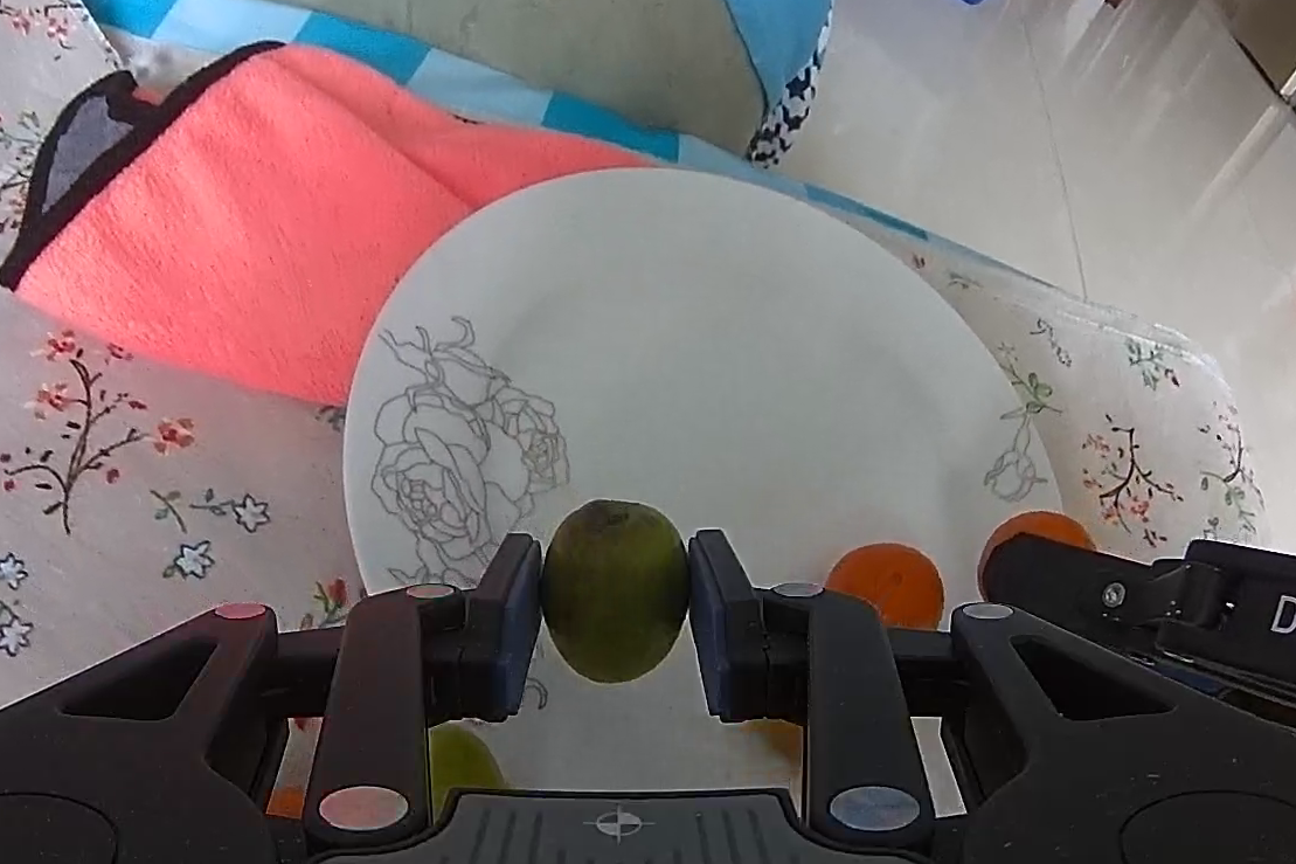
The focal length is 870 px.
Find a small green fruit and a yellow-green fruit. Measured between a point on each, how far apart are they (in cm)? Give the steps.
Small green fruit: pixel (616, 569), depth: about 13.4 cm
Yellow-green fruit: pixel (464, 755), depth: about 14.3 cm
Difference across the image: about 4.7 cm
Depth difference = 14.3 - 13.4 = 0.9 cm
Straight-line distance = sqrt(difference across the image^2 + depth difference^2) = sqrt(4.7^2 + 0.9^2) = 4.8 cm
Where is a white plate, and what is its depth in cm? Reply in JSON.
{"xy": [678, 330], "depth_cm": 25.2}
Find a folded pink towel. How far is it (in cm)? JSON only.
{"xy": [247, 249], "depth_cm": 21.2}
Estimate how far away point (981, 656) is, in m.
0.08
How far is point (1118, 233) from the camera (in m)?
1.14
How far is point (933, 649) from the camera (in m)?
0.10
